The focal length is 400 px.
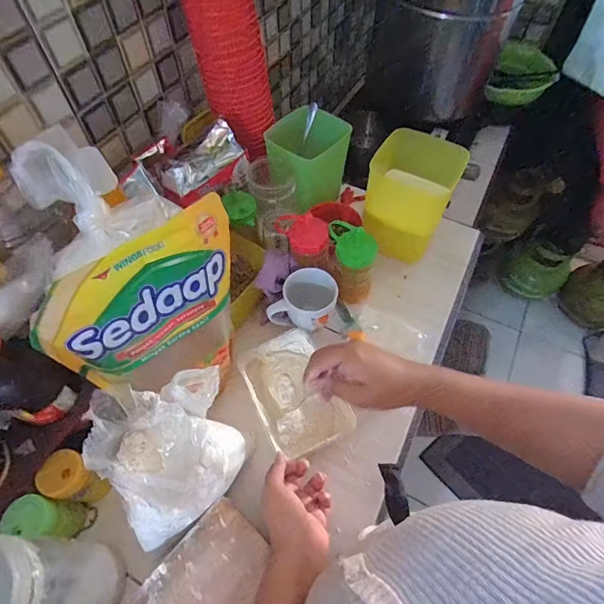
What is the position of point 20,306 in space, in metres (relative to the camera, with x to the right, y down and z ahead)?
(-0.275, 0.004, 0.387)

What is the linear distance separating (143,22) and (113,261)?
1.358 feet

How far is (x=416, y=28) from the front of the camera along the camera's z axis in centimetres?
90.7

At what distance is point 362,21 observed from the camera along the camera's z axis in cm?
115.9

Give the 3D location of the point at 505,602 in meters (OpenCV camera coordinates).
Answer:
(0.109, 0.160, 0.211)

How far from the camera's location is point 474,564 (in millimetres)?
237

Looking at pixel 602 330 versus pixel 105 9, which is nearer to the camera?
pixel 105 9

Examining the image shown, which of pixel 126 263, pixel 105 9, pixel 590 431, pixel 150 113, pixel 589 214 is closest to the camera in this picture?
pixel 126 263

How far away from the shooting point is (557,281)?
1.587 metres

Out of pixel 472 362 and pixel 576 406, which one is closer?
pixel 576 406

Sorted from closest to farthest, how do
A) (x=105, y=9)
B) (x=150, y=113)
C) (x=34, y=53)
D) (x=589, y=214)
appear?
1. (x=34, y=53)
2. (x=105, y=9)
3. (x=150, y=113)
4. (x=589, y=214)

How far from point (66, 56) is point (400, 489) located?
25.29 inches

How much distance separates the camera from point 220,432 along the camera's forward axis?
0.473 metres

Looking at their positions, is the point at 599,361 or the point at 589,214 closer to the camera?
the point at 589,214

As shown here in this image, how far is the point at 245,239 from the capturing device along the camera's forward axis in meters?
0.648

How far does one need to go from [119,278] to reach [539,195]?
1442 mm

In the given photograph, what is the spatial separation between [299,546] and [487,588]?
0.731ft

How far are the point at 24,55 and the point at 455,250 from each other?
67.7 centimetres

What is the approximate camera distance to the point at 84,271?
0.333 meters

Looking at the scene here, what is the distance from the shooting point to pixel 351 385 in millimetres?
412

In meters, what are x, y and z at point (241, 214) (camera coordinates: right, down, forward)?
(-0.093, -0.134, 0.608)

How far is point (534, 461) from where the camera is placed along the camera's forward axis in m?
0.408

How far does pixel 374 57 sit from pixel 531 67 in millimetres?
535
